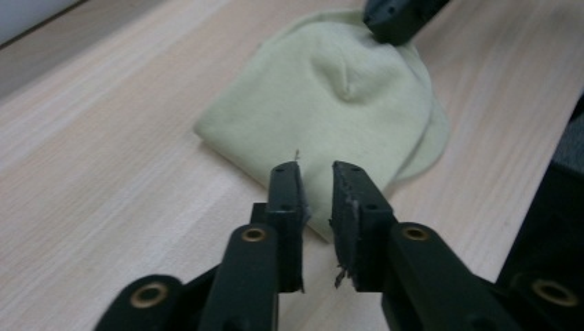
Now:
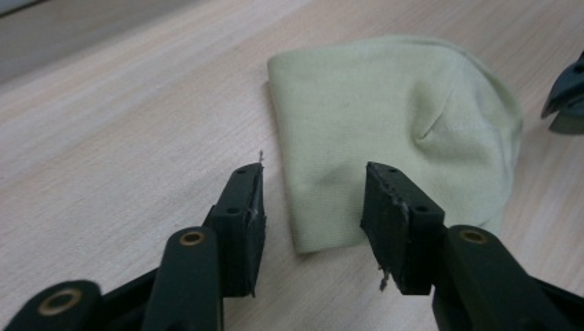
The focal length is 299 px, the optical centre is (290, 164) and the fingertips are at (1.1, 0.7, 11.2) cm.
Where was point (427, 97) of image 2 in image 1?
[327, 63]
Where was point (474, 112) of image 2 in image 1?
[364, 49]
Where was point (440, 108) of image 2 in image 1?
[341, 64]
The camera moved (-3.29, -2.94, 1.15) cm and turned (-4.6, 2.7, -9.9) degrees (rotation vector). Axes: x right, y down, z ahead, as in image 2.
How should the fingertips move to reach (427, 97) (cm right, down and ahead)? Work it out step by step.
Same point in image 1: (327, 63)
Lens distortion: small
Without the rotation = (327, 63) rotated by (4.6, -2.7, 9.9) degrees = (333, 43)
Disparity in x = 333 − 427 = -94 px
Pixels from centre = 333 − 290 = 43 px
Depth = (focal length × move right − pixels from centre × move ahead) / disparity = (299 × (-3.29) − 43 × 1.15) / (-94) = (-983.71 − 49.45) / (-94) = -1033.16 / (-94) = 11.0 cm
Right of the camera = (x − centre x) × depth / focal length = (427 − 290) × 11.0 / 299 = 5.0 cm
Down from the camera = (y − centre y) × depth / focal length = (97 − 164) × 11.0 / 299 = -2.5 cm
From the fingertips = (right, down, depth) − fingertips = (5.0, -2.5, 11.0) − (1.1, 0.7, 11.2) = (3.9, -3.2, -0.2) cm
Is that point where the fingertips would close? no
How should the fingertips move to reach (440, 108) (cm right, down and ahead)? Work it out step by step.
Same point in image 1: (341, 64)
Lens distortion: small
Without the rotation = (341, 64) rotated by (4.6, -2.7, 9.9) degrees = (347, 47)
Disparity in x = 347 − 440 = -93 px
Pixels from centre = 347 − 290 = 57 px
Depth = (focal length × move right − pixels from centre × move ahead) / disparity = (299 × (-3.29) − 57 × 1.15) / (-93) = (-983.71 − 65.55) / (-93) = -1049.26 / (-93) = 11.3 cm
Right of the camera = (x − centre x) × depth / focal length = (440 − 290) × 11.3 / 299 = 5.7 cm
Down from the camera = (y − centre y) × depth / focal length = (108 − 164) × 11.3 / 299 = -2.1 cm
From the fingertips = (right, down, depth) − fingertips = (5.7, -2.1, 11.3) − (1.1, 0.7, 11.2) = (4.6, -2.8, 0.1) cm
Is that point where the fingertips would close? no
